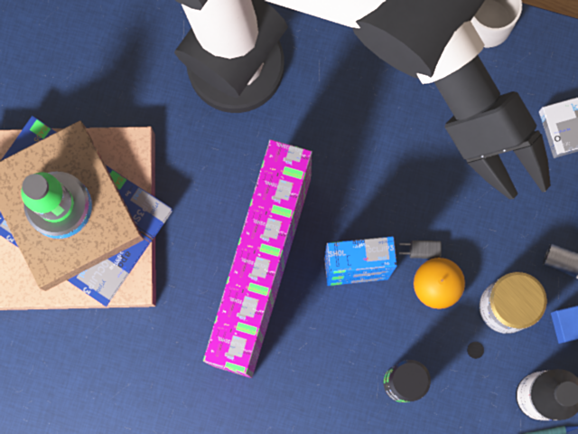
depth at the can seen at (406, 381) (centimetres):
167
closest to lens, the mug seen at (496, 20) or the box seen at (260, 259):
box
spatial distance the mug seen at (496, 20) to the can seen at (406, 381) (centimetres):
55
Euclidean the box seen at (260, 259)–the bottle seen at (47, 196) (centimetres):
27
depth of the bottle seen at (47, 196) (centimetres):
158
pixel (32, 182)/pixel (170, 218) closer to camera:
pixel (32, 182)
